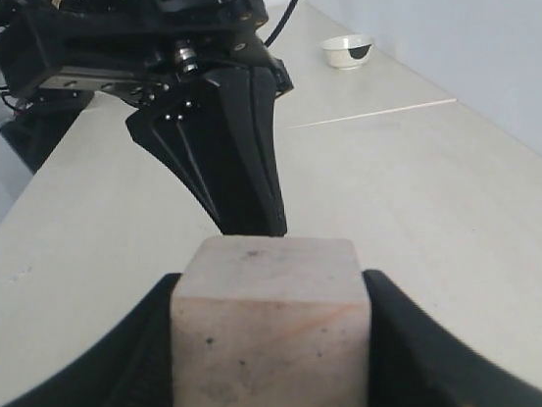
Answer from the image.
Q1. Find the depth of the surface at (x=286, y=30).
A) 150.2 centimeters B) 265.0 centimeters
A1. A

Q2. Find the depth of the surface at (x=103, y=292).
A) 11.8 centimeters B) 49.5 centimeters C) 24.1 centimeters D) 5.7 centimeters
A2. B

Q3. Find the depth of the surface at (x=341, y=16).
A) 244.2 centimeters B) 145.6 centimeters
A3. B

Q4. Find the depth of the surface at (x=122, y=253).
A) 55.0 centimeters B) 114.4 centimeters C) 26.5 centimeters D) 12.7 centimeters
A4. A

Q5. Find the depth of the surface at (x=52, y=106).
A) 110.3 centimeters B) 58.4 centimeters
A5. A

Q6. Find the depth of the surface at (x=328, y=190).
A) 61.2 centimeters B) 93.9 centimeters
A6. A

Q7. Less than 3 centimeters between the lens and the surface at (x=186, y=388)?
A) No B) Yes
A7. A

